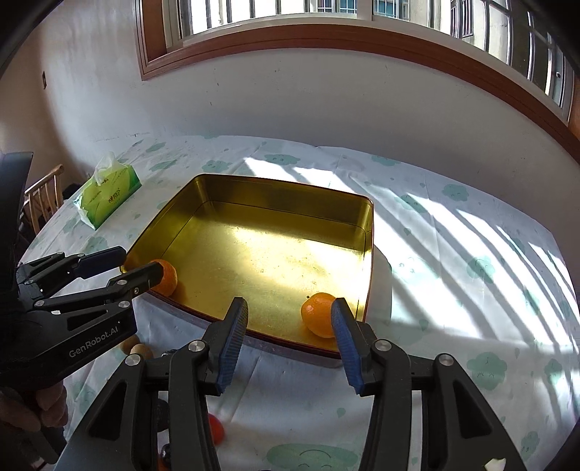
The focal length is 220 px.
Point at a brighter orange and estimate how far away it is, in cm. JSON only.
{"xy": [317, 314], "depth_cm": 17.3}
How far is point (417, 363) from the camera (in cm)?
6.6
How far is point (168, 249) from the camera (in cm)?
25.8
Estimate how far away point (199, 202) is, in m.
0.305
